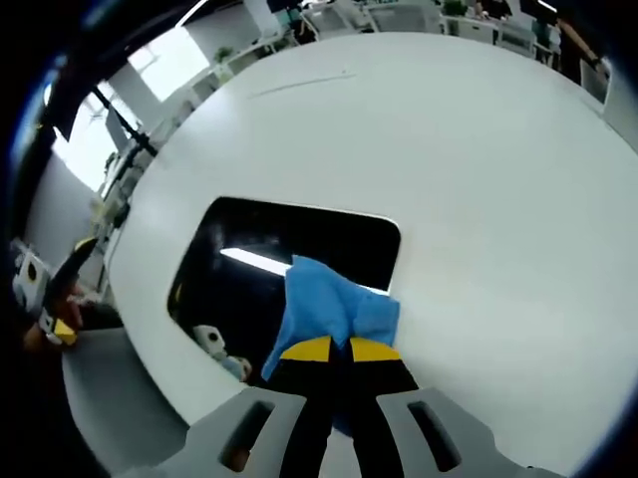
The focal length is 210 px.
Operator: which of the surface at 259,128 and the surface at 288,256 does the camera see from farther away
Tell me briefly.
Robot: The surface at 259,128, by depth.
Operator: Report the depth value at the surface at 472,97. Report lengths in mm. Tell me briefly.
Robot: It's about 201mm away.
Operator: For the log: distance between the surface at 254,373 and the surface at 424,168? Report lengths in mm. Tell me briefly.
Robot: Roughly 224mm in a straight line.
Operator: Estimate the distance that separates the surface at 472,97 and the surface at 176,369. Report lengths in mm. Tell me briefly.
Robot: It's about 524mm.
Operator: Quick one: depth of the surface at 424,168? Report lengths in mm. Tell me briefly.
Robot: Roughly 170mm.
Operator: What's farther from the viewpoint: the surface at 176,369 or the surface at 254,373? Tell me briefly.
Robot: The surface at 176,369 sits farther back.
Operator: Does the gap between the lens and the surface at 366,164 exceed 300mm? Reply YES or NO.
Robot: NO.
